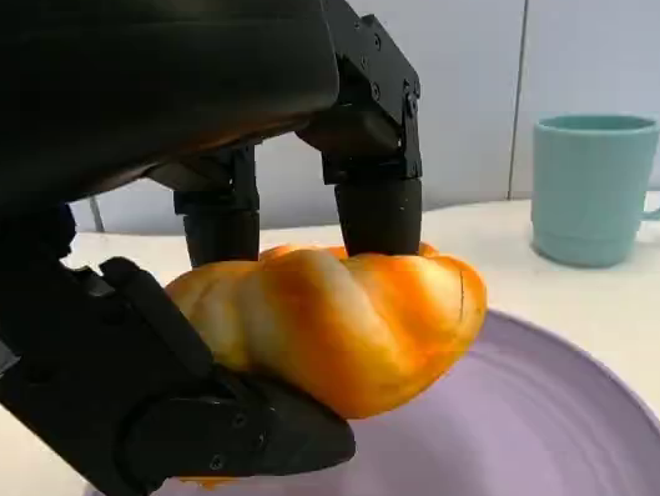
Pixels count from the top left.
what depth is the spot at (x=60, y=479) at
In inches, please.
The spot at (x=60, y=479) has a depth from the camera of 7.5 in.
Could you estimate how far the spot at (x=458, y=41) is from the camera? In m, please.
The spot at (x=458, y=41) sits 0.384 m from the camera.
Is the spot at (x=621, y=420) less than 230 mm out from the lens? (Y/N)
Y
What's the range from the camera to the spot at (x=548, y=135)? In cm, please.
The camera is separated from the spot at (x=548, y=135) by 30.1 cm.
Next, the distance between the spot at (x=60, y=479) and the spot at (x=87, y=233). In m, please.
Going straight from the spot at (x=60, y=479) to the spot at (x=87, y=233) covers 0.288 m.
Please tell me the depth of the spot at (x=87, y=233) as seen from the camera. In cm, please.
The spot at (x=87, y=233) is at a depth of 43.7 cm.
